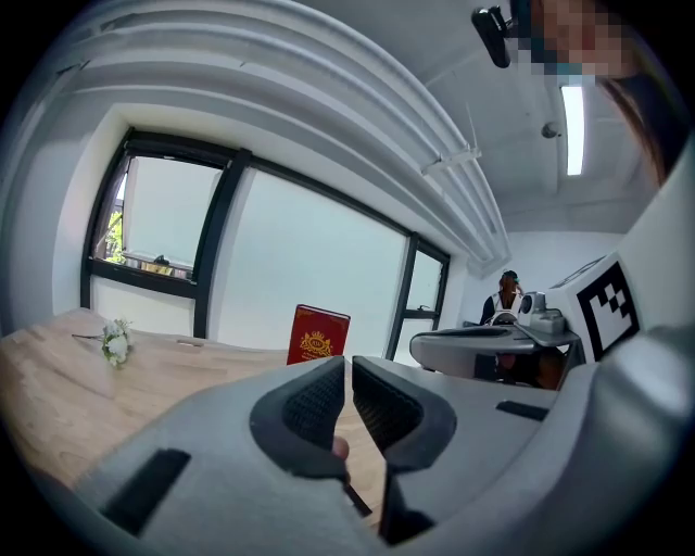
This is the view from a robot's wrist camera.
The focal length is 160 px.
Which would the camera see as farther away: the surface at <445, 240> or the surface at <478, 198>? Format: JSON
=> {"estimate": "surface at <445, 240>"}
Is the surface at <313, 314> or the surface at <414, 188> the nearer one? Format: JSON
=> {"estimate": "surface at <313, 314>"}
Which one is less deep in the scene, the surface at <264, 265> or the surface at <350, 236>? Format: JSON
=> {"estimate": "surface at <264, 265>"}
